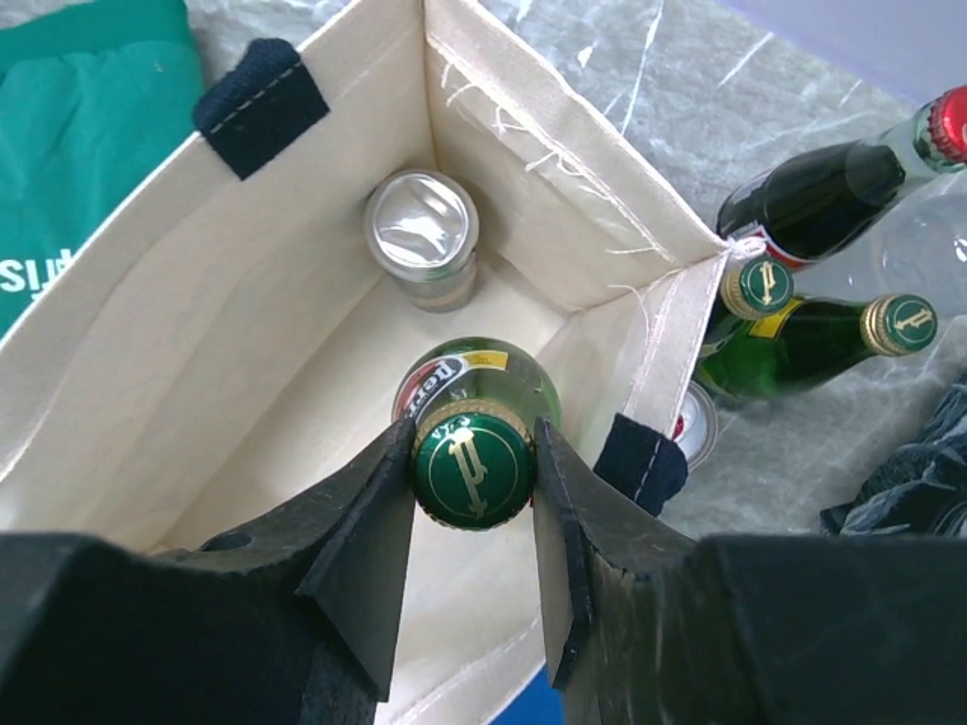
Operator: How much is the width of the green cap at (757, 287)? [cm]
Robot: 3.0
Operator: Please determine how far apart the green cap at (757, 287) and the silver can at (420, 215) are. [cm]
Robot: 15.7
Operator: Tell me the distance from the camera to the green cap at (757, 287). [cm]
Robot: 25.8
